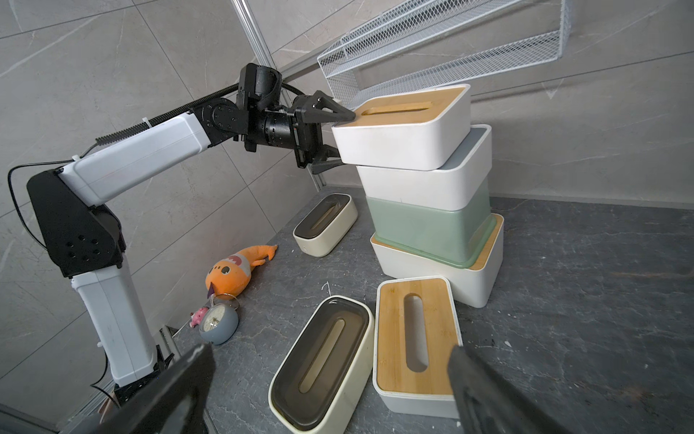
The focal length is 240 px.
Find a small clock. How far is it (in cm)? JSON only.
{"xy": [219, 323], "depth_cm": 57.7}
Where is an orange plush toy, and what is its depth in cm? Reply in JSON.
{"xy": [232, 270], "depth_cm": 65.9}
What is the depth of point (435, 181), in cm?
31.7
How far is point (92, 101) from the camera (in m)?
0.572
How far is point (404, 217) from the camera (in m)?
0.402
